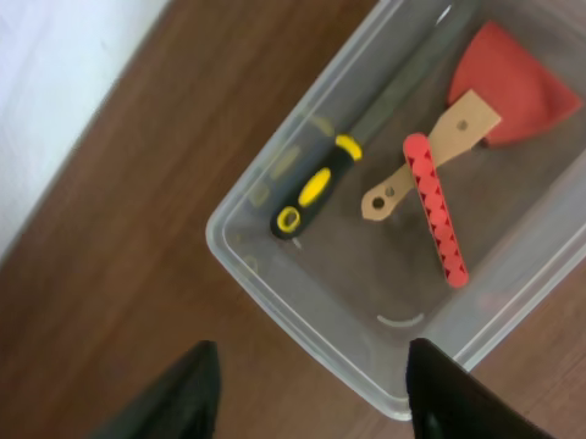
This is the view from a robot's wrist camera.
Along the viewing direction, how far away is the surface at (289, 94)?
Answer: about 0.361 meters
In this picture, how far from the camera is the surface at (72, 284)?
Answer: about 0.427 meters
the surface at (316, 111) vs the surface at (178, 153), which is further away
Answer: the surface at (178, 153)
